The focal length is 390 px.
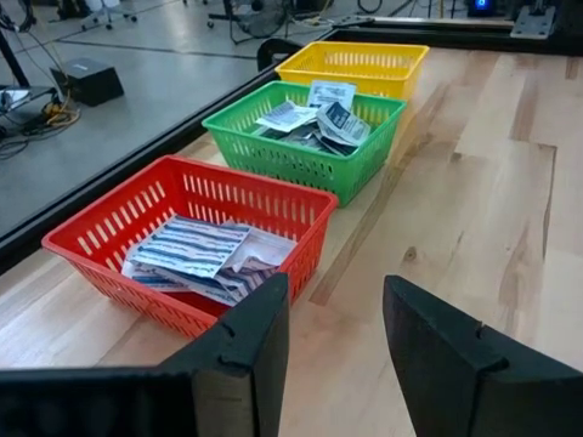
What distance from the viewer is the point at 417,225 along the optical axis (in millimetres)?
308

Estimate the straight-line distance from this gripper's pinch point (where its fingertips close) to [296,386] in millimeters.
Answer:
129

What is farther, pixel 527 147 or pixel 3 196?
pixel 3 196

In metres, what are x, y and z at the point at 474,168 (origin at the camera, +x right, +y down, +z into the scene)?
(0.171, -0.047, 0.361)

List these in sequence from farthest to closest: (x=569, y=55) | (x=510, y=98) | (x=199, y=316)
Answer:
(x=569, y=55)
(x=510, y=98)
(x=199, y=316)

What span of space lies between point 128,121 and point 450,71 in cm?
244.4

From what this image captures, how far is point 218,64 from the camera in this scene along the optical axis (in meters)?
3.350

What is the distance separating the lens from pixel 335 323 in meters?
0.245

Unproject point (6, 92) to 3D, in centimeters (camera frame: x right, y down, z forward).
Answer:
(-195.1, -86.2, 273.5)

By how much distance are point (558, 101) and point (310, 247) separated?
1.312 ft

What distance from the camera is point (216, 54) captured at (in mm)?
3561

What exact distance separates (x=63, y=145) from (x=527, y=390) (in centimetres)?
279.8

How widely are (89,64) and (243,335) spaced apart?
3496 mm

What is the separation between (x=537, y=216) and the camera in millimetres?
300

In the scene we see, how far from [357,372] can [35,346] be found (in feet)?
0.665

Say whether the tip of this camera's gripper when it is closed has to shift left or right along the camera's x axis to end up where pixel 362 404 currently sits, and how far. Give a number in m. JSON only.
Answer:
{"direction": "right", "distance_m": 0.024}

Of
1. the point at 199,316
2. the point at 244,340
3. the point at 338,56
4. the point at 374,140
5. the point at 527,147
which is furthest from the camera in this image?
the point at 338,56

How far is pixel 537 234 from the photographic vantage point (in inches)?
11.22

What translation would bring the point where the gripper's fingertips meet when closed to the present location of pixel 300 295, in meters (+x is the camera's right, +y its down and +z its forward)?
(-0.007, 0.032, 0.156)

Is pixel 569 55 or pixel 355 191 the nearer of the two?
pixel 355 191

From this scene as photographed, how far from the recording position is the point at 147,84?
3.143 m

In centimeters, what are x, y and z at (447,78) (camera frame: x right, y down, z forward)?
(21.7, -19.5, 53.8)

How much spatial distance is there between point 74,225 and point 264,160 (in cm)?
15.2

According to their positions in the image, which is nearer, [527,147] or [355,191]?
[355,191]

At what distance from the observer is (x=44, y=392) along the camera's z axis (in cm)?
3.6

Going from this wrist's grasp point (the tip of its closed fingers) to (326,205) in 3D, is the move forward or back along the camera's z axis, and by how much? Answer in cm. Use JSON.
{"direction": "forward", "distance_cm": 14.4}

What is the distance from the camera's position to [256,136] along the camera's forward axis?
0.328 meters
